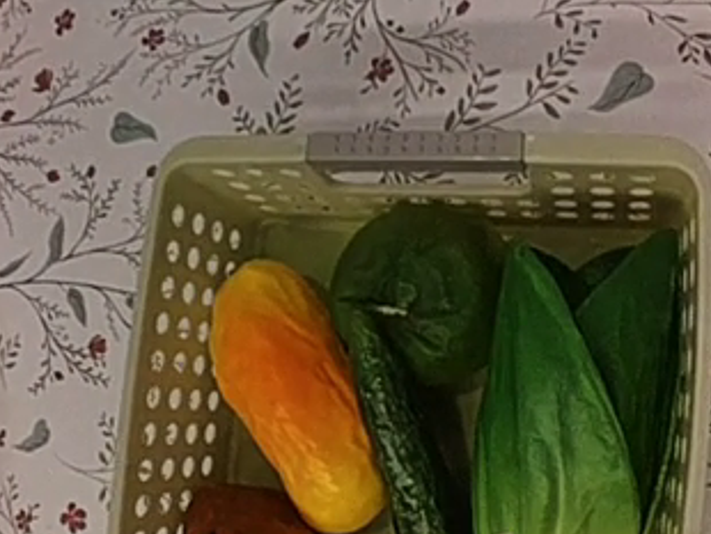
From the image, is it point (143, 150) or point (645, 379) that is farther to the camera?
point (143, 150)

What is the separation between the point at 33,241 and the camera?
419 millimetres

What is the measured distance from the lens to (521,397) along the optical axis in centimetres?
24.4

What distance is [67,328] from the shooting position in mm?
401

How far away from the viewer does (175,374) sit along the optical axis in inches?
12.32

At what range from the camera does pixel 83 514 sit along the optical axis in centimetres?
38.0

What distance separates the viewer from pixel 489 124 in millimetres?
348

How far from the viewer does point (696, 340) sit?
233mm

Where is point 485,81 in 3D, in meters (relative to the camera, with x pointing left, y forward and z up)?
(-0.061, 0.352, 0.086)

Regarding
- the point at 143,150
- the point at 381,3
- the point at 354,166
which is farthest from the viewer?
the point at 143,150

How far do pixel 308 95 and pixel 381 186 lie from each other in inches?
3.69

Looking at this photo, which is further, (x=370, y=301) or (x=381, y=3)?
(x=381, y=3)

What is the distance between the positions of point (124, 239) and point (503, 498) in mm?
241

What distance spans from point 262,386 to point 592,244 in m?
0.148

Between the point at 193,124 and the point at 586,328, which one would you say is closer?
the point at 586,328

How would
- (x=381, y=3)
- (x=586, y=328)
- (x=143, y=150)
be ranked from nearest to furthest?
(x=586, y=328) → (x=381, y=3) → (x=143, y=150)

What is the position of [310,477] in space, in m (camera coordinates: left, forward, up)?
(0.017, 0.296, -0.082)

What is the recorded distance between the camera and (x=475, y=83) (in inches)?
13.92

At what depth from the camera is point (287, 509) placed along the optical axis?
30.5 centimetres

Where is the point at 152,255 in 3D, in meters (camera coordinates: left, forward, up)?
(0.078, 0.296, 0.004)

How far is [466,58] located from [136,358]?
0.203 metres

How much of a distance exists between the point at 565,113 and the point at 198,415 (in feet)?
0.689

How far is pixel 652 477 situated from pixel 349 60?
9.44 inches
